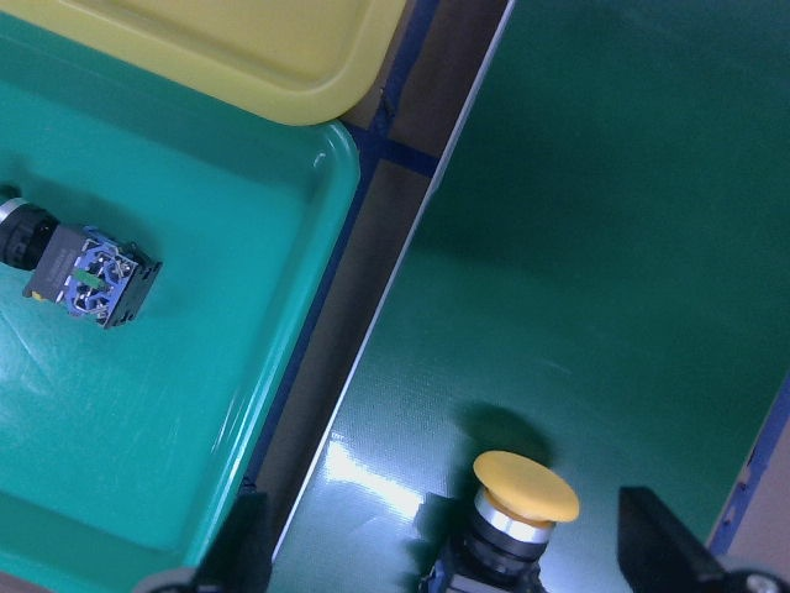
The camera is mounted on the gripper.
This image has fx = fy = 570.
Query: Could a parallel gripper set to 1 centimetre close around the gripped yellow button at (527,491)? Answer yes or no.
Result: no
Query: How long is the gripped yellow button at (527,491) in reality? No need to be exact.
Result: 4 centimetres
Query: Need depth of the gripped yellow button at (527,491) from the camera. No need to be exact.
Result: 20 centimetres
